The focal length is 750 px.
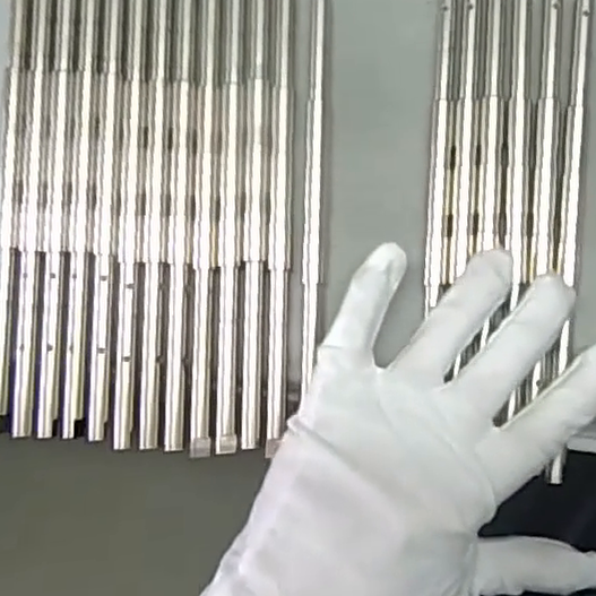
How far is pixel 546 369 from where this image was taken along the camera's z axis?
10.96 inches

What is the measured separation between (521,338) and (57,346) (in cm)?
18.2

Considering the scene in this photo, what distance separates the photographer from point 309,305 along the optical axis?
0.984 ft

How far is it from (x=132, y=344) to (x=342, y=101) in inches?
5.01

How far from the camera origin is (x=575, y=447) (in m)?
0.33

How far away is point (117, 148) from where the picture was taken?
31.7 cm

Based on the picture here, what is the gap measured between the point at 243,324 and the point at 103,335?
5.6 centimetres

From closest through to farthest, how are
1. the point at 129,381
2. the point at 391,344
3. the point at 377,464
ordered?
the point at 377,464, the point at 391,344, the point at 129,381

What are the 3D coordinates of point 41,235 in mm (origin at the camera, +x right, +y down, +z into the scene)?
(-99, -25, 321)

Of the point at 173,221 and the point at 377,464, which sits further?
the point at 173,221

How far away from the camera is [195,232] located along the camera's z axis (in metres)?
0.31

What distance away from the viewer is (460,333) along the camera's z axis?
27.2 centimetres

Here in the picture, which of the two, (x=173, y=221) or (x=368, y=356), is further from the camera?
(x=173, y=221)

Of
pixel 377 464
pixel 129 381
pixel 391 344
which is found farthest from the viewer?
pixel 129 381

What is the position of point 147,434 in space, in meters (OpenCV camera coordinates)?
(-0.056, 0.053, 0.309)

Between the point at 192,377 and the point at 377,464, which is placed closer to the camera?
the point at 377,464

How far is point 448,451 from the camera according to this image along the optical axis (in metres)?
0.26

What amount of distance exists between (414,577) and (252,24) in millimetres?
222

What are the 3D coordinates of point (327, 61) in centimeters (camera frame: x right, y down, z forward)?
(1.3, -9.6, 30.6)

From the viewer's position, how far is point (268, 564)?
0.844ft

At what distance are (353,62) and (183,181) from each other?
8.3 centimetres

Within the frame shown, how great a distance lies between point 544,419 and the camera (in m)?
0.26
